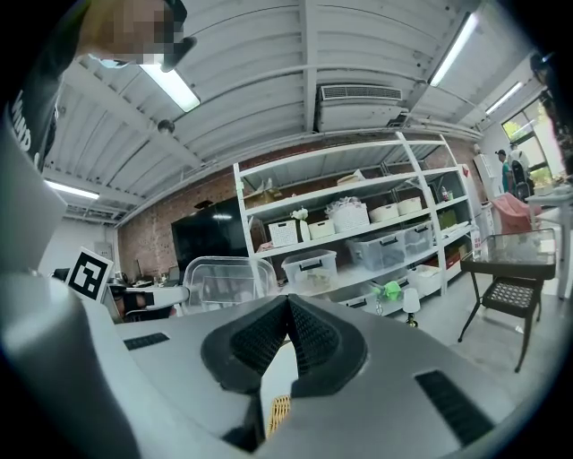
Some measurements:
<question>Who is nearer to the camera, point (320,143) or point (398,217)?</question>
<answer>point (398,217)</answer>
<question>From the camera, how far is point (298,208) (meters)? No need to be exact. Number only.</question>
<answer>1.5</answer>
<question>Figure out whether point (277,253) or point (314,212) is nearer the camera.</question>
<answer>point (277,253)</answer>
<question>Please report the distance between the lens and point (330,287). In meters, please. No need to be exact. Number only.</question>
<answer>1.0</answer>
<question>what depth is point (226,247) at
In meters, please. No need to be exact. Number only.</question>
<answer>1.4</answer>
